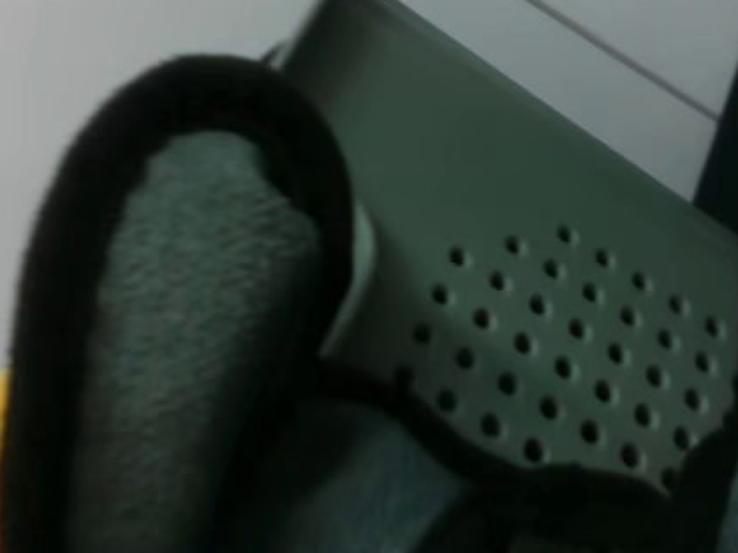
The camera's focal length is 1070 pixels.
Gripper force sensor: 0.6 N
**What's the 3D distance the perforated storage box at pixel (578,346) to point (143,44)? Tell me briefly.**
From the perforated storage box at pixel (578,346) to point (143,44) it is 28.7 centimeters.

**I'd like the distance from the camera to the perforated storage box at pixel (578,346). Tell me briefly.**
The z-distance from the camera to the perforated storage box at pixel (578,346) is 21.0 centimeters.

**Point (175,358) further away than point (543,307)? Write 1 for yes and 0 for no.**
0

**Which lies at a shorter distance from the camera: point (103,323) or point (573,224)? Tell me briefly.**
Comparing point (103,323) and point (573,224), the smaller distance from the camera belongs to point (103,323).

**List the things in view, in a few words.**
Grey-green perforated container, dark-edged fabric item, pale surface

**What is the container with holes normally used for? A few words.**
Holding or storing small items

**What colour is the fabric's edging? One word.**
Black

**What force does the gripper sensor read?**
The gripper force sensor reads 0.6 N.

